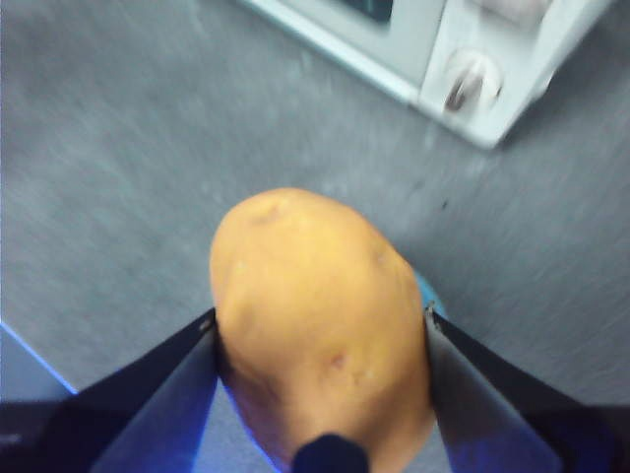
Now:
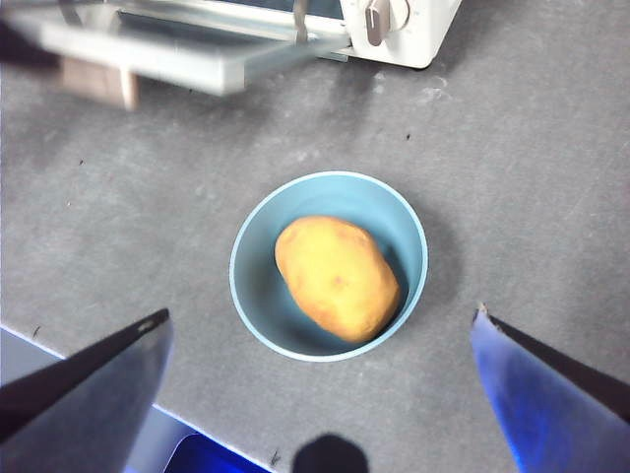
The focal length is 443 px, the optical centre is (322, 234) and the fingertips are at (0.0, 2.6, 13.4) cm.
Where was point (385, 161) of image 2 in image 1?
[414, 224]
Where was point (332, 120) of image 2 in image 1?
[369, 159]
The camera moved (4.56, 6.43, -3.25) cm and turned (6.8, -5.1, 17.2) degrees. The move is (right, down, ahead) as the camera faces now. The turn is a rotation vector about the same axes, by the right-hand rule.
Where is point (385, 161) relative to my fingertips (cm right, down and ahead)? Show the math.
Same point in image 1: (414, 224)
Lens distortion: small
Corrected for the turn = (414, 224) rotated by (-6.8, 5.1, -17.2) degrees = (456, 243)
Disparity in y = 243 - 161 = 82 px
Pixels from centre = 243 - 234 = 9 px
Depth = (focal length · move down - pixels from centre · move ahead) / disparity = (443 · 6.43 - 9 · (-3.25)) / 82 = (2848.49 - (-29.25)) / 82 = 2877.74 / 82 = 35.1 cm
Right of the camera = (x - centre x) · depth / focal length = (385 - 322) · 35.1 / 443 = 5.0 cm
Down from the camera = (y - centre y) · depth / focal length = (161 - 234) · 35.1 / 443 = -5.8 cm
From the fingertips = (right, down, depth) - fingertips = (5.0, -5.8, 35.1) - (0.0, 2.6, 13.4) = (5.0, -8.4, 21.7) cm
Between the fingers? no
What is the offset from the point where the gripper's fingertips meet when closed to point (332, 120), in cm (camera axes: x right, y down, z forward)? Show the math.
Same point in image 1: (369, 159)
Lens distortion: small
Corrected for the turn = (369, 159) rotated by (-6.8, 5.1, -17.2) degrees = (391, 195)
Disparity in y = 195 - 120 = 75 px
Pixels from centre = 195 - 234 = -39 px
Depth = (focal length · move down - pixels from centre · move ahead) / disparity = (443 · 6.43 - (-39) · (-3.25)) / 75 = (2848.49 - 126.75) / 75 = 2721.74 / 75 = 36.3 cm
Right of the camera = (x - centre x) · depth / focal length = (332 - 322) · 36.3 / 443 = 0.8 cm
Down from the camera = (y - centre y) · depth / focal length = (120 - 234) · 36.3 / 443 = -9.3 cm
From the fingertips = (right, down, depth) - fingertips = (0.8, -9.3, 36.3) - (0.0, 2.6, 13.4) = (0.8, -11.9, 22.9) cm
Between the fingers? no
